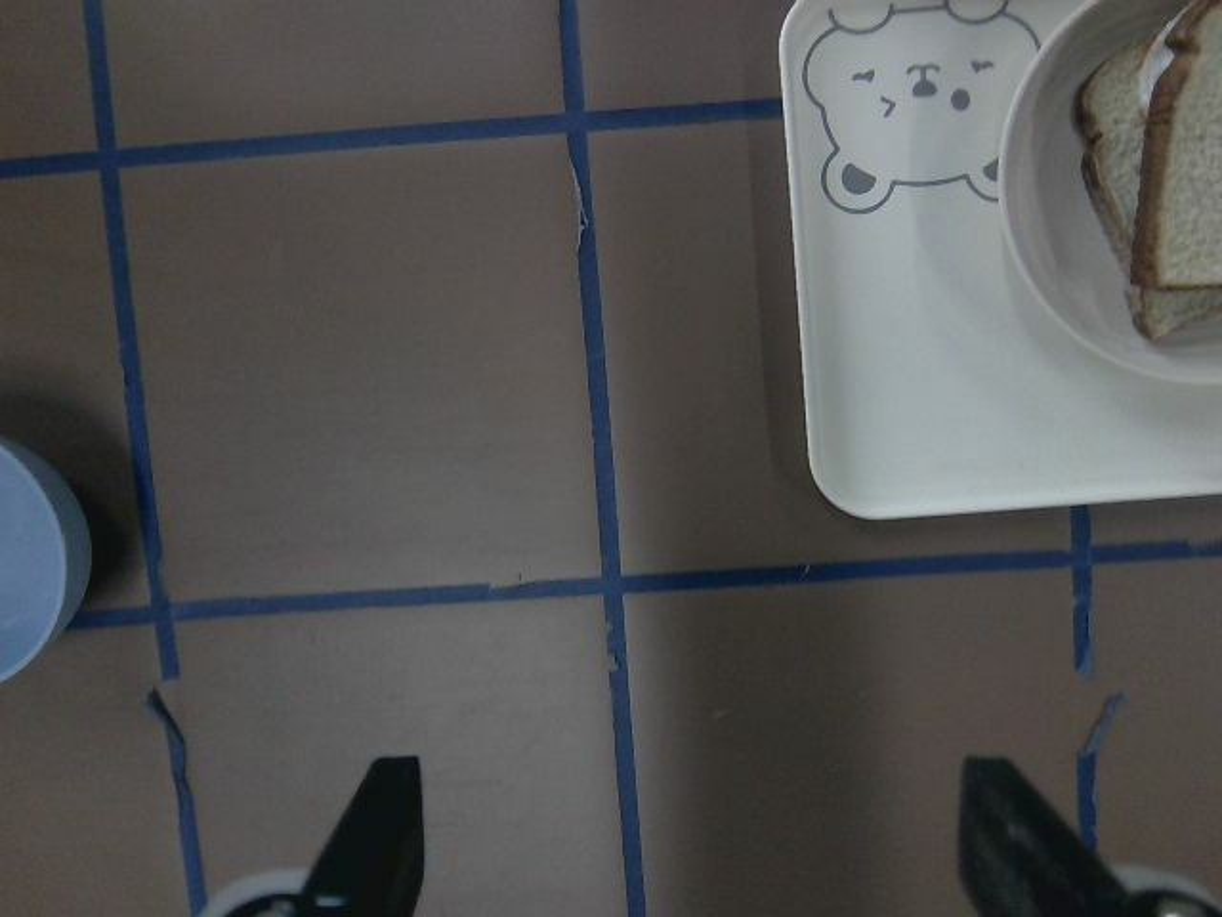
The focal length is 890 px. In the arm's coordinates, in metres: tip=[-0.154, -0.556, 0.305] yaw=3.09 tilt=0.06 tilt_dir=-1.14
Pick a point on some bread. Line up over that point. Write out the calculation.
Bread: at (1177, 174)
Where the gripper would land: (661, 535)
Gap right in the image ~ 0.217 m
Gap up in the image ~ 0.159 m
Image right, in the arm's axes = (cos(yaw), sin(yaw)) = (cos(3.09), sin(3.09)) = (-0.999, 0.052)
Image up, in the arm's axes = (-sin(yaw), cos(yaw)) = (-0.052, -0.999)
Move = gap right * image right + gap up * image up = 0.217 * (-0.999, 0.052) + 0.159 * (-0.052, -0.999) = (-0.225, -0.148) m
New position = tip + move = (-0.154, -0.556) + (-0.225, -0.148) = (-0.379, -0.704) m
Distance to move = sqrt((-0.225)**2 + (-0.148)**2) = 0.269 m
Already lined up (within 0.02 m)? 0.269 >= 0.02, so no
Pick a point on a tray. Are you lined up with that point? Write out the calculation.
Tray: at (898, 381)
Where the gripper would land: (661, 535)
Gap right in the image ~ 0.123 m
Gap up in the image ~ 0.078 m
Image right, in the arm's axes = (cos(yaw), sin(yaw)) = (cos(3.09), sin(3.09)) = (-0.999, 0.052)
Image up, in the arm's axes = (-sin(yaw), cos(yaw)) = (-0.052, -0.999)
Move = gap right * image right + gap up * image up = 0.123 * (-0.999, 0.052) + 0.078 * (-0.052, -0.999) = (-0.127, -0.072) m
New position = tip + move = (-0.154, -0.556) + (-0.127, -0.072) = (-0.281, -0.628) m
Distance to move = sqrt((-0.127)**2 + (-0.072)**2) = 0.146 m
Lined up (within 0.02 m)? 0.146 >= 0.02, so no
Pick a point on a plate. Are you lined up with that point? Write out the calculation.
Plate: at (1039, 268)
Where the gripper would land: (661, 535)
Gap right in the image ~ 0.190 m
Gap up in the image ~ 0.133 m
Image right, in the arm's axes = (cos(yaw), sin(yaw)) = (cos(3.09), sin(3.09)) = (-0.999, 0.052)
Image up, in the arm's axes = (-sin(yaw), cos(yaw)) = (-0.052, -0.999)
Move = gap right * image right + gap up * image up = 0.190 * (-0.999, 0.052) + 0.133 * (-0.052, -0.999) = (-0.197, -0.123) m
New position = tip + move = (-0.154, -0.556) + (-0.197, -0.123) = (-0.351, -0.679) m
Distance to move = sqrt((-0.197)**2 + (-0.123)**2) = 0.232 m
Lined up (within 0.02 m)? 0.232 >= 0.02, so no
